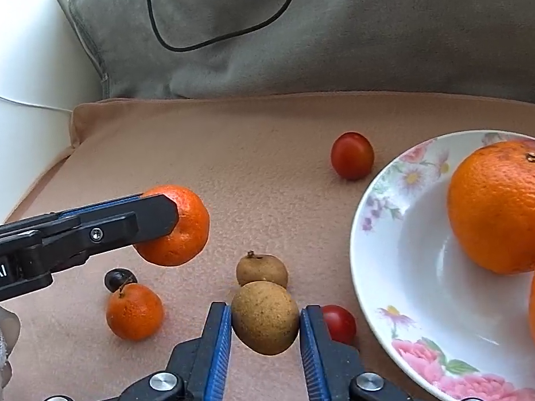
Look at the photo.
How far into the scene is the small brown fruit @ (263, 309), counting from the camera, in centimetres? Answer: ~11.6 centimetres
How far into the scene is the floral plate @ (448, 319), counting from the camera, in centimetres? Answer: ~15.4 centimetres
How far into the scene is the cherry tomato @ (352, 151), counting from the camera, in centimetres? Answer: ~23.1 centimetres
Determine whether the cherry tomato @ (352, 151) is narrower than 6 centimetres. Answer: yes
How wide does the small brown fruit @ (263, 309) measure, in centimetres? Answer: ~2.6 centimetres
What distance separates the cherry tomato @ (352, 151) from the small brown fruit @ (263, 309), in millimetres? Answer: ~151 millimetres
